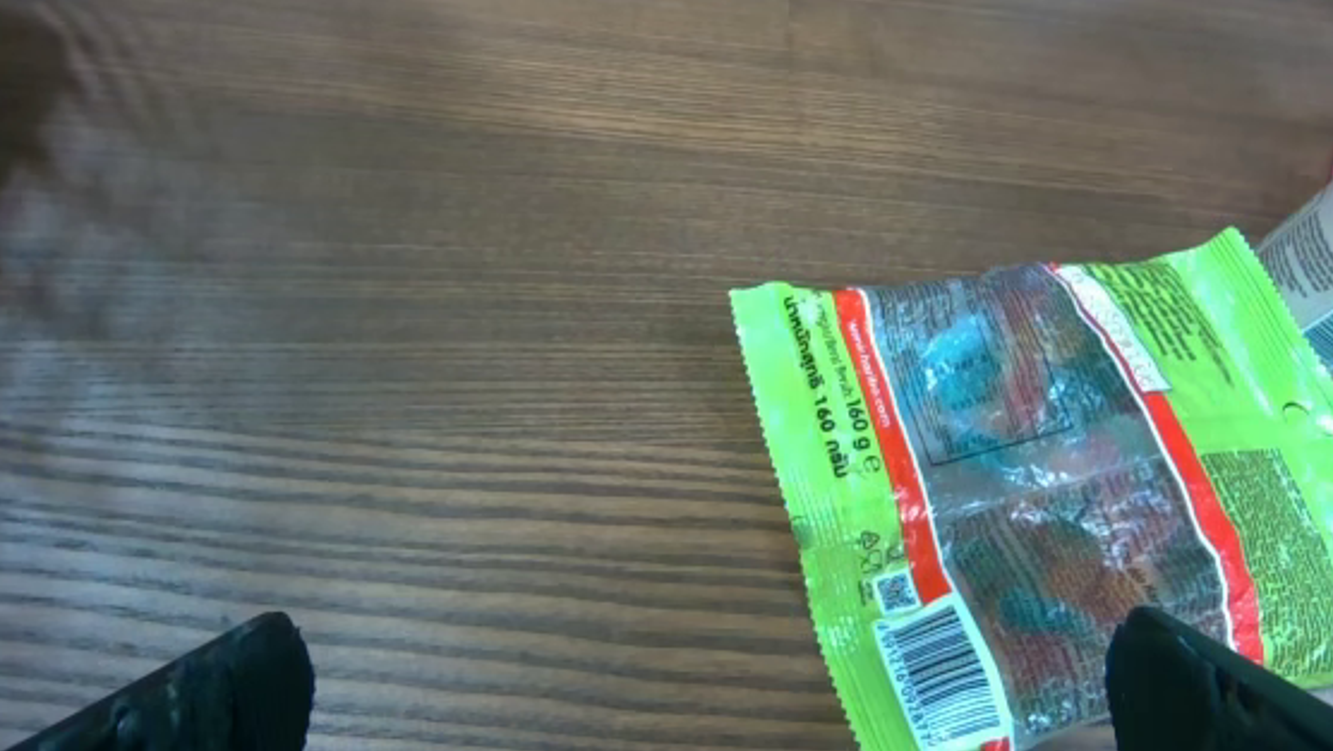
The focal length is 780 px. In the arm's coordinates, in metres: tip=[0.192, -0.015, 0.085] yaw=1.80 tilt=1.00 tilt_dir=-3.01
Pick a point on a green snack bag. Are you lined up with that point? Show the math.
Green snack bag: at (1072, 509)
Where the gripper would land if it went straight down: (642, 740)
Error right in the image ≈ 0.108 m
Error up in the image ≈ 0.056 m
Image right, in the arm's axes = (cos(yaw), sin(yaw)) = (cos(1.80), sin(1.80)) = (-0.227, 0.974)
Image up, in the arm's axes = (-sin(yaw), cos(yaw)) = (-0.974, -0.227)
Move = error right × image right + error up × image up = 0.108 × (-0.227, 0.974) + 0.056 × (-0.974, -0.227) = (-0.079, 0.092) m
Goal = tip + move = (0.192, -0.015) + (-0.079, 0.092) = (0.113, 0.077) m
Length of the move = √((-0.079)² + 0.092²) = 0.121 m
Lined up (within 0.02 m)? 0.121 ≥ 0.02, so no
